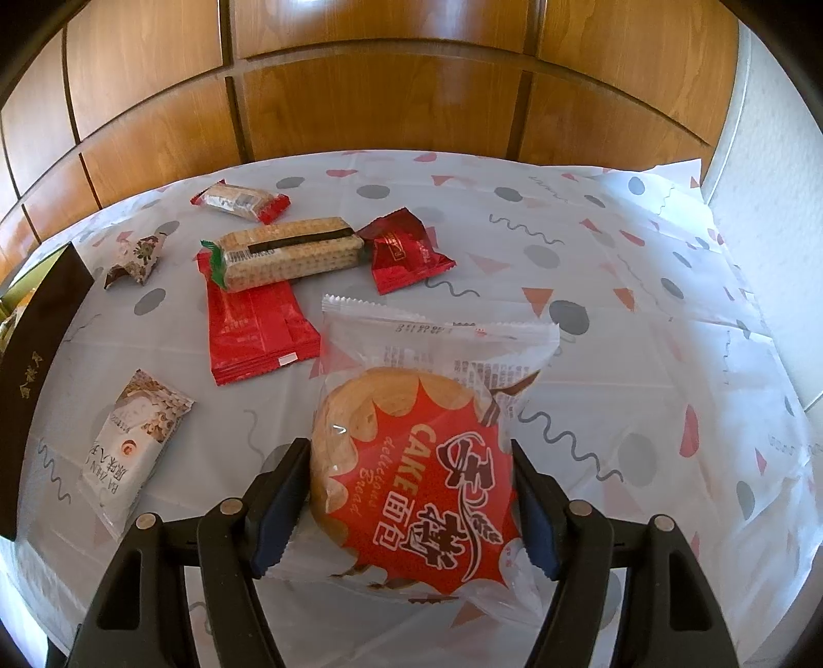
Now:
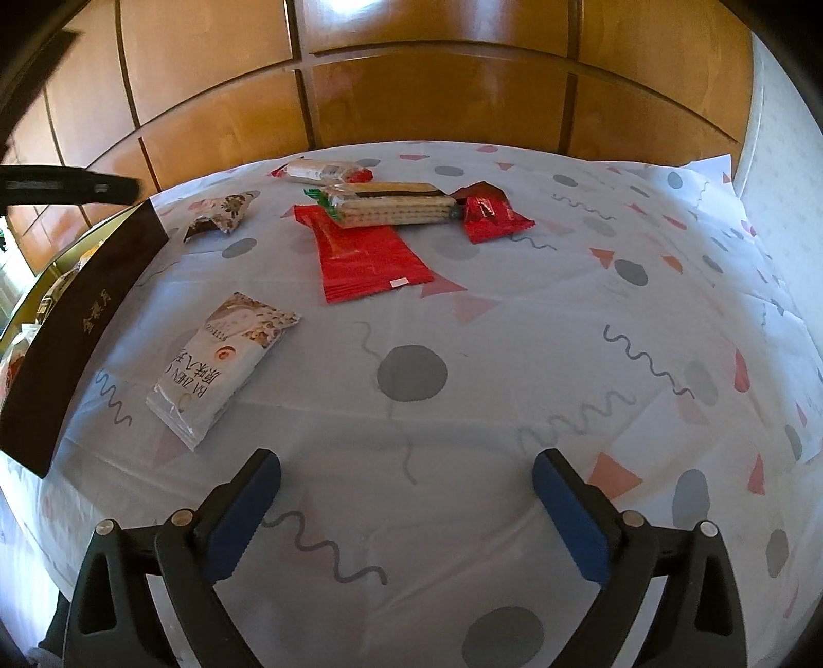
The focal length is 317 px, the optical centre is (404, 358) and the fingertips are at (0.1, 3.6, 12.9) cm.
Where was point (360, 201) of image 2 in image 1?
[249, 261]
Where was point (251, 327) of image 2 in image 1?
[149, 418]
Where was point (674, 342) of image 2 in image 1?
[608, 410]
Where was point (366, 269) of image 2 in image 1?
[254, 345]
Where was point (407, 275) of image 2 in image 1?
[296, 349]
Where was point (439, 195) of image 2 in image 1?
[345, 235]
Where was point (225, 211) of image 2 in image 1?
[137, 258]
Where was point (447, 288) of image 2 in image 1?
[339, 363]
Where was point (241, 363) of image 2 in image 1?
[142, 459]
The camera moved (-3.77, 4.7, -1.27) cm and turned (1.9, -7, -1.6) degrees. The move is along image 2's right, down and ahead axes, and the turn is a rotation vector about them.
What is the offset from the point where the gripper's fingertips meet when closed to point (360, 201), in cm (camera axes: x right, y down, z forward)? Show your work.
Same point in image 1: (249, 261)
Lens distortion: large, but it mostly cancels out here
Without the rotation = (249, 261) rotated by (-1.9, 7, 1.6) degrees = (298, 273)
Parallax in y = 273 - 201 = 72 px
Pixels from centre = 273 - 358 = -85 px
Depth = (focal length * move down - pixels from centre * move ahead) / parallax = (317 * 4.7 - (-85) * (-1.27)) / 72 = (1489.9 - 107.95) / 72 = 1381.95 / 72 = 19.2 cm
Right of the camera ≈ -3.0 cm
Down from the camera ≈ -10.5 cm
Offset = (right, down, depth) - fingertips = (-3.0, -10.5, 19.2) - (0.1, 3.6, 12.9) = (-3.1, -14.1, 6.3) cm
Between the fingers? no
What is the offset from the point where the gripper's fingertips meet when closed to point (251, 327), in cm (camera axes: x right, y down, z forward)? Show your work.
Same point in image 1: (149, 418)
Lens distortion: too large to triangulate
Depth by eye ≈ 14.6 cm
Right of the camera ≈ -7.7 cm
Down from the camera ≈ -1.6 cm
Offset = (right, down, depth) - fingertips = (-7.7, -1.6, 14.6) - (0.1, 3.6, 12.9) = (-7.8, -5.2, 1.7) cm
Between the fingers? no
